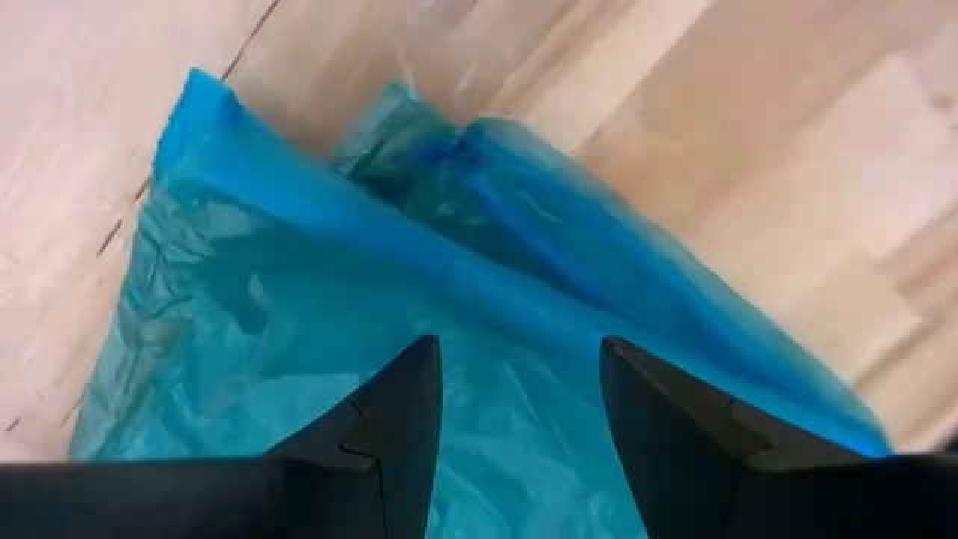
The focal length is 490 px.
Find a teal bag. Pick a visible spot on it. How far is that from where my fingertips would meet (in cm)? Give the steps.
Where the fingertips would meet: at (528, 359), depth ≈ 11.0 cm
Teal bag: at (376, 330), depth ≈ 14.3 cm
Ahead = object depth − fingertip depth = 14.3 − 11.0 = 3.3 cm
Right of the fingertips ≈ -4.2 cm
Down from the fingertips ≈ -0.3 cm
Distance = √(ahead² + right² + down²) = √(3.3² + (-4.2)² + (-0.3)²) = 5.3 cm
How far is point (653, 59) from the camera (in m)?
0.126
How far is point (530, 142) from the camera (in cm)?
12.8
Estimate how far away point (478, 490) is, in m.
0.164
